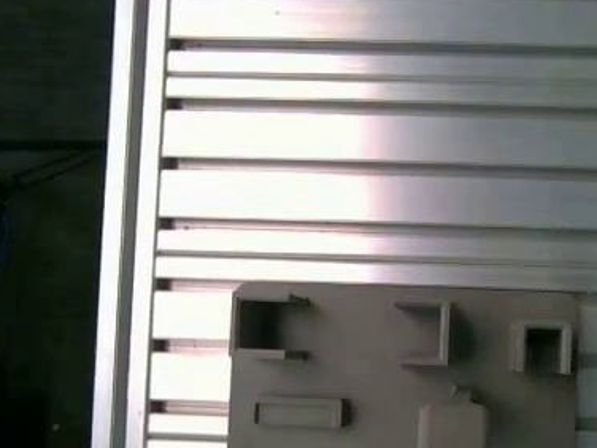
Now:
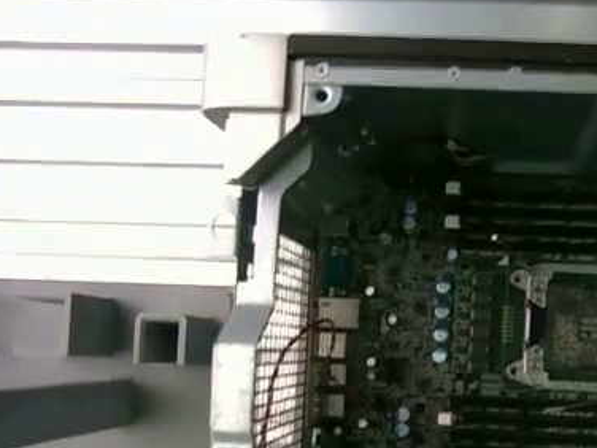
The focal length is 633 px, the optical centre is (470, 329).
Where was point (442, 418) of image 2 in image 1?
out of view
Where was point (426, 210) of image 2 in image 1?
out of view
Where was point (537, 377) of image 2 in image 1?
out of view
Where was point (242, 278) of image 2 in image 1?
out of view
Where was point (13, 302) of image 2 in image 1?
[350, 307]
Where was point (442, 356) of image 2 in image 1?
out of view
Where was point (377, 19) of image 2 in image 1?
out of view
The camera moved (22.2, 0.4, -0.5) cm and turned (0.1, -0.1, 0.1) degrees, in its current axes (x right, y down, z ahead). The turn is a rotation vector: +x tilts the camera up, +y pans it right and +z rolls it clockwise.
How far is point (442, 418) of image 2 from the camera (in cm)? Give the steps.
In image 1: out of view, so can't triangulate
Depth by eye ≈ 36.2 cm
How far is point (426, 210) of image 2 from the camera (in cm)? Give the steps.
In image 1: out of view, so can't triangulate
Depth by eye ≈ 38.1 cm
